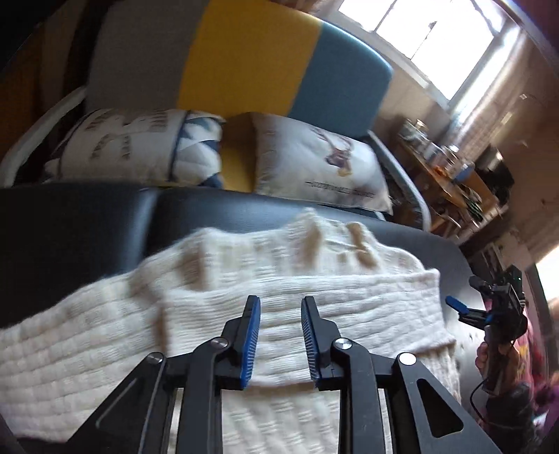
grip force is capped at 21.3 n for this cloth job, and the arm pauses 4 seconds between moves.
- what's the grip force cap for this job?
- the grip force is capped at 21.3 n.
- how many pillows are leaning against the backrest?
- two pillows
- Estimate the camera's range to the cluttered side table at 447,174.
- 42.2 inches
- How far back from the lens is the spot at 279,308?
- 7.4 inches
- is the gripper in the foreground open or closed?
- the gripper is open, with a gap between its two black fingers.
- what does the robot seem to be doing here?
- folding or spreading a cream cloth
